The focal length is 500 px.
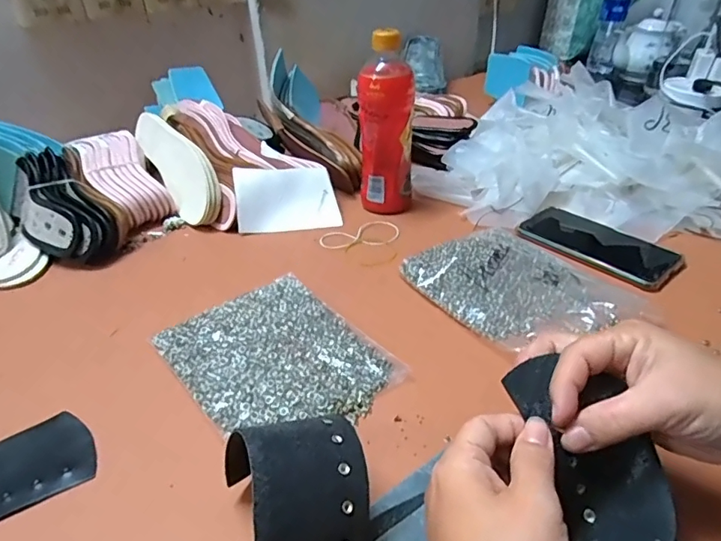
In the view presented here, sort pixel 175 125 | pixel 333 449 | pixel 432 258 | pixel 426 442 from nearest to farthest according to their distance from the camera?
1. pixel 333 449
2. pixel 426 442
3. pixel 432 258
4. pixel 175 125

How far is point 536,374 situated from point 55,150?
0.625 m

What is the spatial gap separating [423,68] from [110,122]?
58.7 centimetres

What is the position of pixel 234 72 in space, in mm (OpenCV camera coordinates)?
(-237, -375, 943)

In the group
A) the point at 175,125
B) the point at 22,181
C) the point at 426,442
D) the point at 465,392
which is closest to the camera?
the point at 426,442

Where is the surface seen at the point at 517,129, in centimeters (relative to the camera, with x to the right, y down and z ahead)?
(22.1, -19.9, 70.2)

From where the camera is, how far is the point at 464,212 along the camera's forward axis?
2.041 feet

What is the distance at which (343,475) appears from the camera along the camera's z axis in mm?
246

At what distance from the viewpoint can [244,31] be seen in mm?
886

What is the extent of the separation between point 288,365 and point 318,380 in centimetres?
2.9

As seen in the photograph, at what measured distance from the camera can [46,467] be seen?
34.2 centimetres

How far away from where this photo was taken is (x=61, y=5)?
2.299ft

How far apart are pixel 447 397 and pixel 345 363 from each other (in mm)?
85

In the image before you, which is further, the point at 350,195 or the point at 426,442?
the point at 350,195

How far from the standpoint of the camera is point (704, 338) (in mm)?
425

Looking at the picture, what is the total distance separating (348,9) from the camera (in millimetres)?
923

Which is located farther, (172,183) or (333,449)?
(172,183)

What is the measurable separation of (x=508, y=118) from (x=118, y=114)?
610 millimetres

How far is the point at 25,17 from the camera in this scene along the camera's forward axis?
0.693 m

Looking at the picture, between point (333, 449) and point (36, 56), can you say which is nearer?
point (333, 449)

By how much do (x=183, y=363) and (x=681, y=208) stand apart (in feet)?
1.816

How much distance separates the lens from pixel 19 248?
565mm

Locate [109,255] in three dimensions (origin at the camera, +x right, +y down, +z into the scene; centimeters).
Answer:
(-27.7, -1.7, 54.9)
